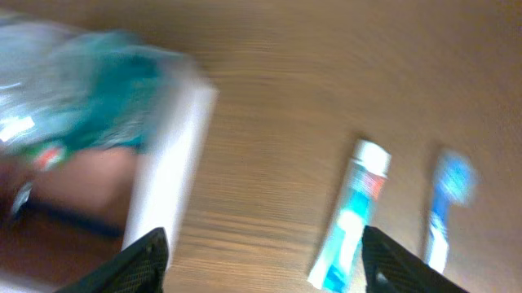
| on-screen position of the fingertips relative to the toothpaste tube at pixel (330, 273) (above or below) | above |
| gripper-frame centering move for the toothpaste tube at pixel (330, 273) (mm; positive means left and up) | [-69, -146] |
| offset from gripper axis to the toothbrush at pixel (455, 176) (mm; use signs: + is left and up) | [-191, -63] |
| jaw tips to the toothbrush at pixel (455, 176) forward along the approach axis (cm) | 15.0 |
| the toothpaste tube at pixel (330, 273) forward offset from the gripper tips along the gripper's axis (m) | 0.108 |
